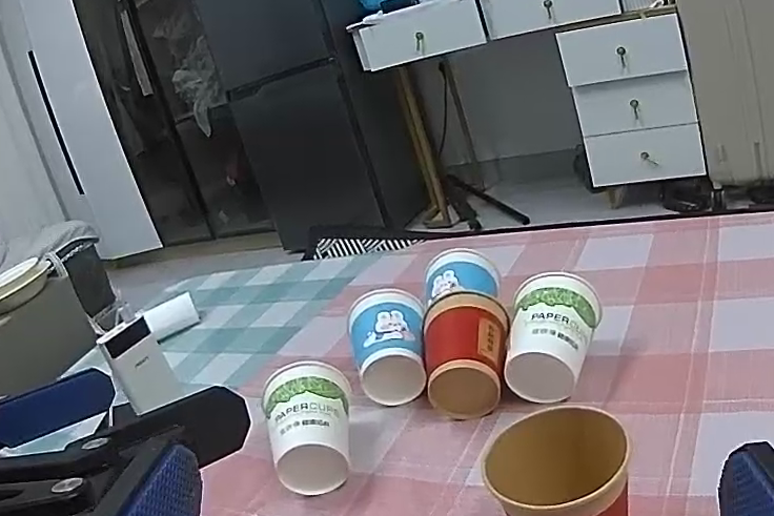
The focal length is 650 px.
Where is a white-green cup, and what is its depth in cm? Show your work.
Position in the image: (304, 401)
Opposite edges: (268, 428), (348, 428)
Apparent size = 348 - 268 = 80 px
Physical size ≈ 5.9 cm
Depth = focal length × physical size / apparent size = 650 × 5.9 / 80 = 47.9 cm
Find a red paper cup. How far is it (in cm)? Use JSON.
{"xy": [555, 468], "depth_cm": 33.6}
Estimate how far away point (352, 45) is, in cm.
204.6
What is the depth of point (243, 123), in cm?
223.4
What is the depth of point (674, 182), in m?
1.863
